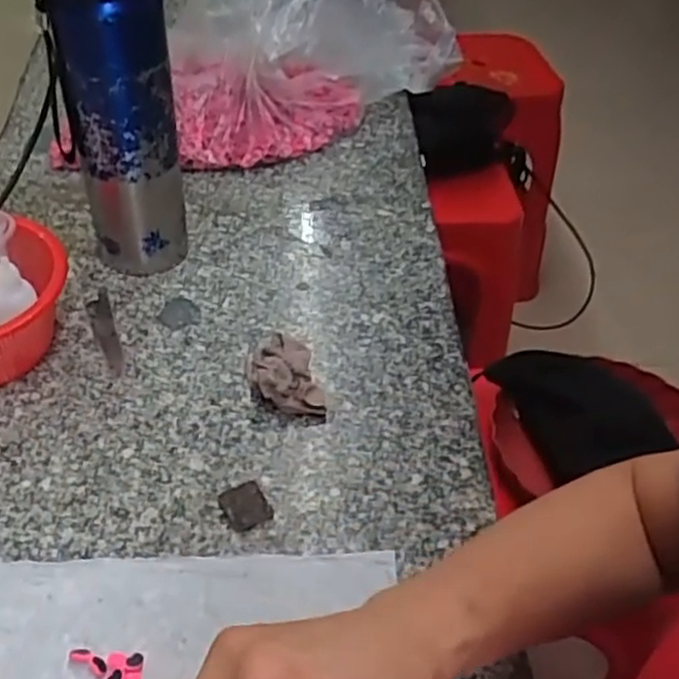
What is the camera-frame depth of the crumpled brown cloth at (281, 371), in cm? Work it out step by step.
Edge pixels: (287, 334), (287, 417)
Physical span across the view ≈ 6.3 cm
Span in pixels = 417 - 334 = 83 px
Focal length ≈ 730 px
Depth = focal length · physical span / span in pixels = 730 · 6.3 / 83 = 55.4 cm
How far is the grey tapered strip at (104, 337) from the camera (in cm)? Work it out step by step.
Edge pixels: (98, 290), (122, 372)
Physical span across the view ≈ 6.9 cm
Span in pixels = √((122 - 98)² + (372 - 290)²) = 85 px
Depth = focal length · physical span / span in pixels = 730 · 6.9 / 85 = 59.3 cm
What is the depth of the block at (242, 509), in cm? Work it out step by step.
Edge pixels: (223, 516), (264, 496)
Physical span across the view ≈ 3.0 cm
Span in pixels = √((264 - 223)² + (516 - 496)²) = 46 px
Depth = focal length · physical span / span in pixels = 730 · 3.0 / 46 = 47.6 cm
